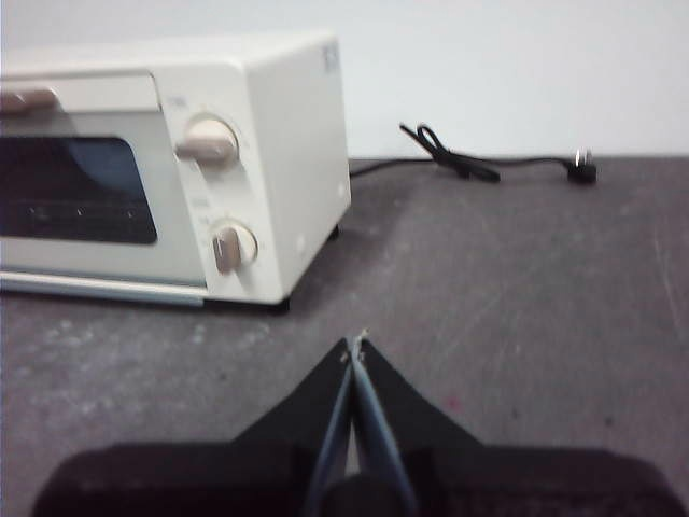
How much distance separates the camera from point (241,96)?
Approximately 300 mm
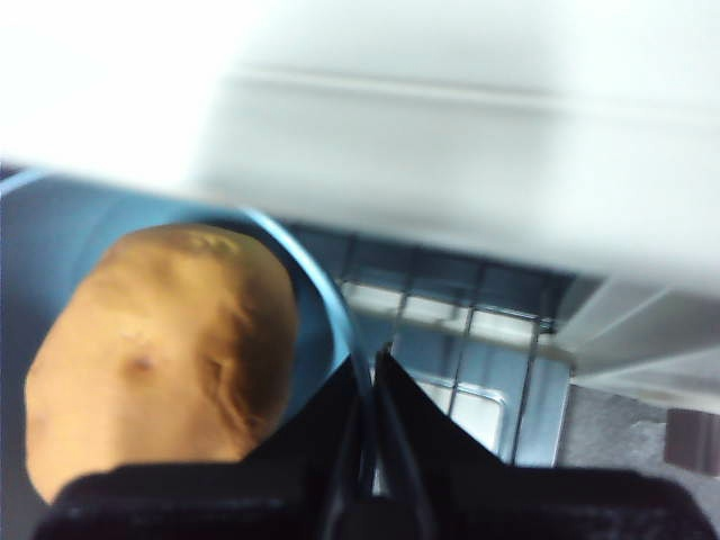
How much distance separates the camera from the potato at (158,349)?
Approximately 106 mm
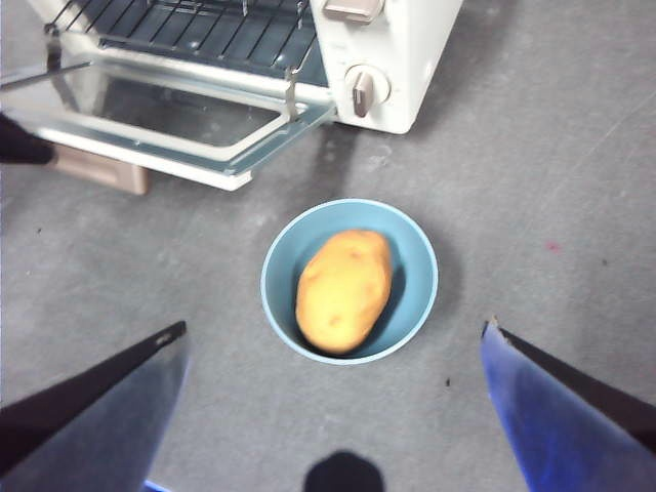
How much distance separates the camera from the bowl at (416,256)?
Approximately 335 mm
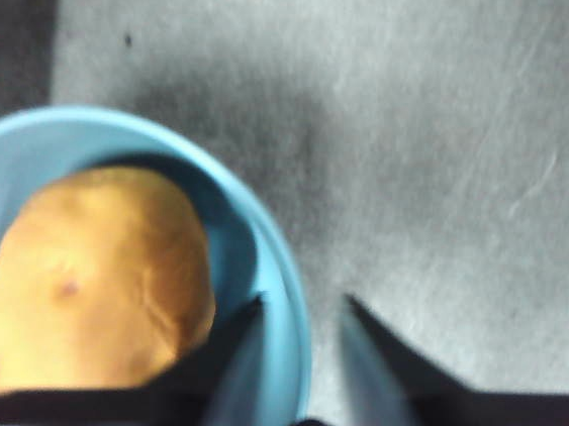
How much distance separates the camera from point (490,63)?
Approximately 145 mm
